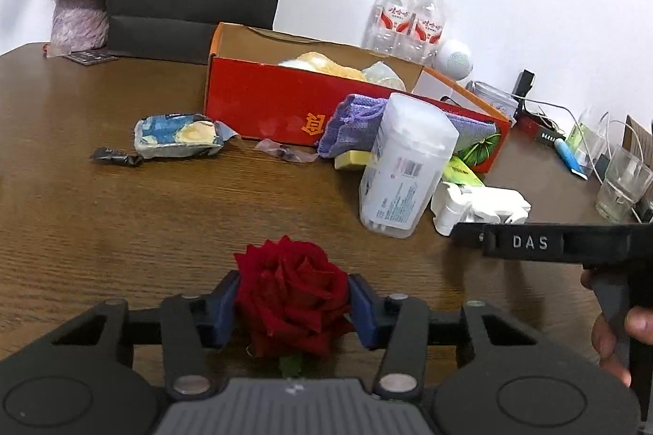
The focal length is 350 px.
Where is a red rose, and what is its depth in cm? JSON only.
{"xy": [291, 300], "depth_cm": 12.7}
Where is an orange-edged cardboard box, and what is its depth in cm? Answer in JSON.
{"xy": [262, 99], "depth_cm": 28.1}
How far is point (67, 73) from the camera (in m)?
0.370
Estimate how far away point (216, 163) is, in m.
0.261
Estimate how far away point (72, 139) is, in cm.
24.6
